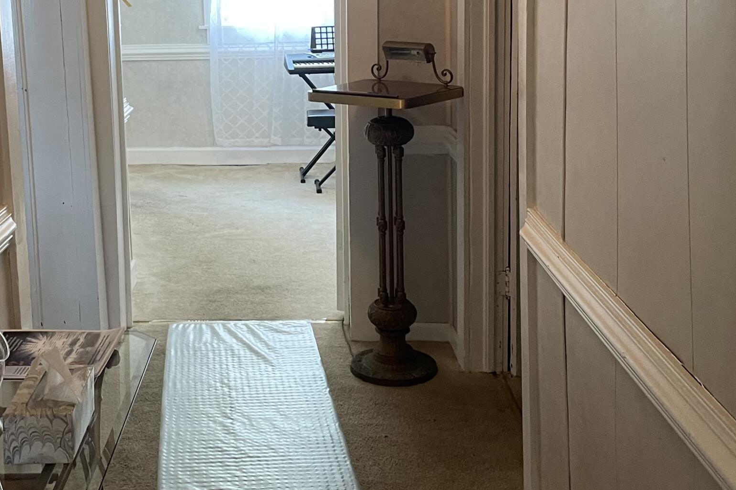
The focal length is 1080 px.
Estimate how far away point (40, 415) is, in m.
1.958
